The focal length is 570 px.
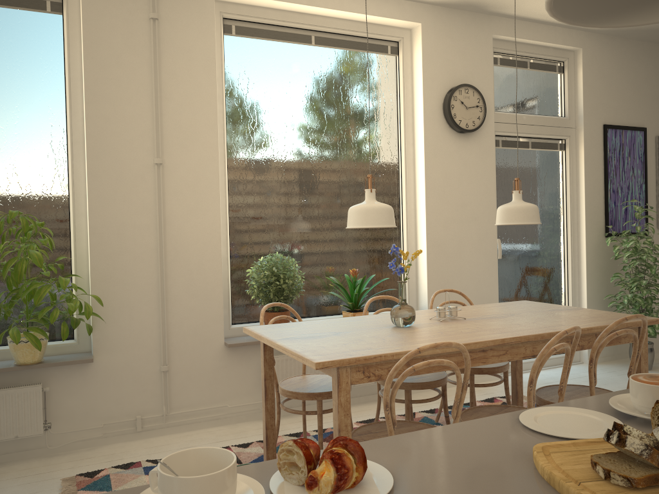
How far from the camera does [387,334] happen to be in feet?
8.14

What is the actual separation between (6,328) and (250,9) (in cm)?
251

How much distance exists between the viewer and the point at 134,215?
3.40m

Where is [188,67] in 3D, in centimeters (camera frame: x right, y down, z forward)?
(-87, -108, 353)

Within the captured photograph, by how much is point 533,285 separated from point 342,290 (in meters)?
1.92

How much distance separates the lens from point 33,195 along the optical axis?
10.9ft

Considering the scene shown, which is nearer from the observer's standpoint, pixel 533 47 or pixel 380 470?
pixel 380 470

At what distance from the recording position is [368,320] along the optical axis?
288 centimetres

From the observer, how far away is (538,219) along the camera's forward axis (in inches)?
112

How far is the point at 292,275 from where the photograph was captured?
3617 mm

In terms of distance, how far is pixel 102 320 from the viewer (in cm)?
333

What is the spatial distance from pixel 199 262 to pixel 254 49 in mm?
1512

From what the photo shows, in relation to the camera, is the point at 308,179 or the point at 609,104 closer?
the point at 308,179

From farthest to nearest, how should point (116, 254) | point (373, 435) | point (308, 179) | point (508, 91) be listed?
point (508, 91) > point (308, 179) > point (116, 254) > point (373, 435)

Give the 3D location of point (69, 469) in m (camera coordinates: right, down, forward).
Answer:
(-1.37, 1.19, 3.00)

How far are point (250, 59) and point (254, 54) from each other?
0.16 feet

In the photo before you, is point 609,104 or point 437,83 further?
point 609,104

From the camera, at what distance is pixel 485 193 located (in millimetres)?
4502

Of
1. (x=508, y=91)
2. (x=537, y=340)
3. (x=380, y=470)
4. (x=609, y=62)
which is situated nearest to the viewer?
(x=380, y=470)

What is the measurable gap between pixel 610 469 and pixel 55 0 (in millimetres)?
3734

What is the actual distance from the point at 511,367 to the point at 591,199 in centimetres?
225

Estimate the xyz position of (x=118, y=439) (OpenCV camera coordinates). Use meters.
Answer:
(-1.24, 1.16, 3.36)
